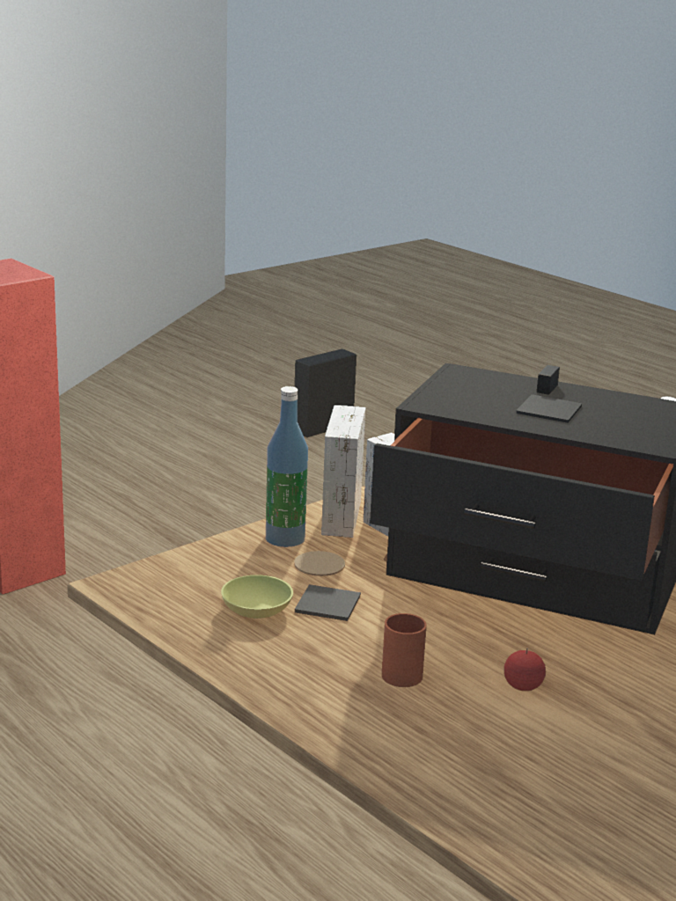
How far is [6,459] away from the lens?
4.171m

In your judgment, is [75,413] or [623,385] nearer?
[75,413]

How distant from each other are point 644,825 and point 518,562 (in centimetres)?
61.3

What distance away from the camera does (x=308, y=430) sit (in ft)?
18.451

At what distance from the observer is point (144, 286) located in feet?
21.744

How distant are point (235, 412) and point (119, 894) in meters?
3.022

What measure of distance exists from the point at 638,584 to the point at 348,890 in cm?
121.6

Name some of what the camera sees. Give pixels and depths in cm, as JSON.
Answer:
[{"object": "block", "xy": [547, 379], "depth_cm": 247.0}, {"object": "coaster", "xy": [319, 563], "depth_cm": 253.2}]

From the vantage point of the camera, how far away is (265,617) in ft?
7.629

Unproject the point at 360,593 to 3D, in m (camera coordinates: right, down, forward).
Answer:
(0.039, 0.251, 2.427)

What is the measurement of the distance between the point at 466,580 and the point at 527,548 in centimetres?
24.1

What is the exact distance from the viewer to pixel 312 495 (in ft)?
16.761

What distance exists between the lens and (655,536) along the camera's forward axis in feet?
7.344

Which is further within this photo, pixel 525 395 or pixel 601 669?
pixel 525 395

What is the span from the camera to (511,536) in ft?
7.284

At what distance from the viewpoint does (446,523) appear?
2.257 m

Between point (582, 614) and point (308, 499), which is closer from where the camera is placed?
point (582, 614)

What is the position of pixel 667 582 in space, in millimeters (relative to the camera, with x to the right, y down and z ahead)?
(568, 228, 2385)
